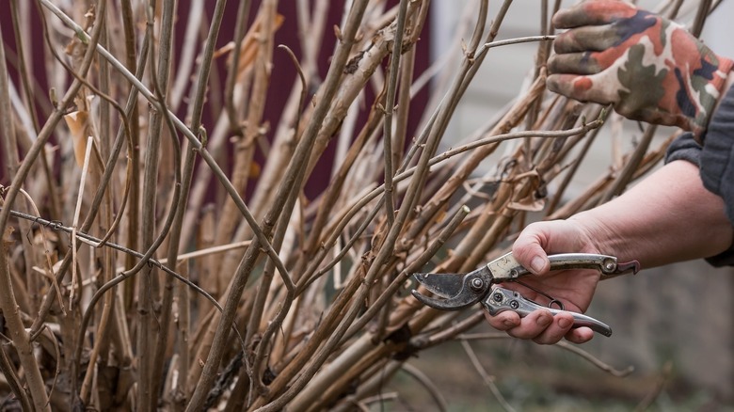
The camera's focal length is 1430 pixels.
Question: What depth would a depth sensor at the camera report for the spot at (541, 262)?
Answer: The camera is 129 cm from the spot at (541, 262).

Question: What depth would a depth sensor at the camera report for the pruning shears seen at (506, 297)?
Answer: The camera is 132 cm from the pruning shears seen at (506, 297).

Question: What depth would a depth sensor at the camera report for the curved blade seen at (454, 289)?
Answer: The camera is 133 cm from the curved blade seen at (454, 289).

